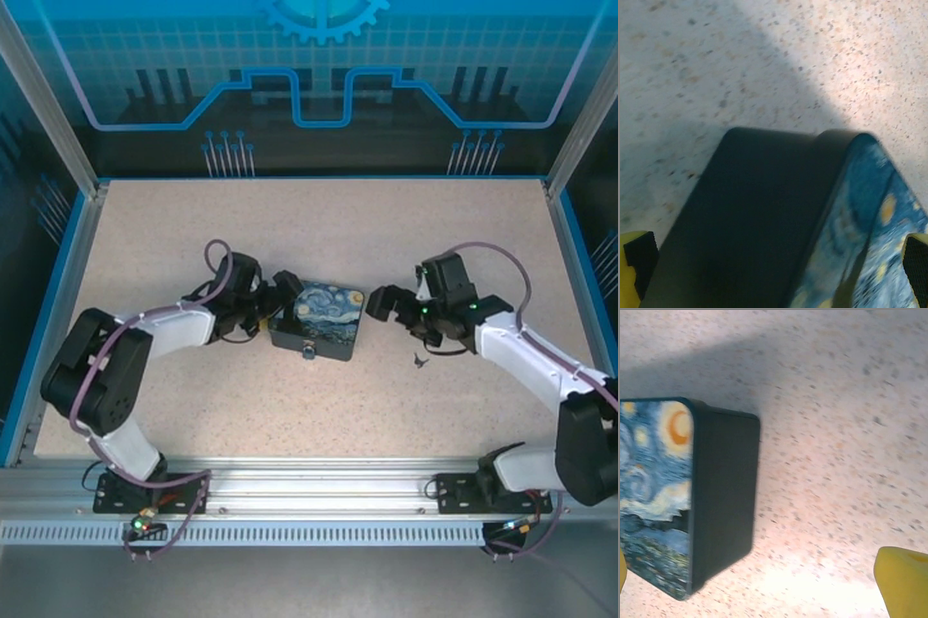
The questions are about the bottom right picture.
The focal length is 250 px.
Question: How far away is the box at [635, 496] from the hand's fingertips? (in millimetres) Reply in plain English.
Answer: The straight-line distance between the gripper tips and the box at [635, 496] is 117 mm.

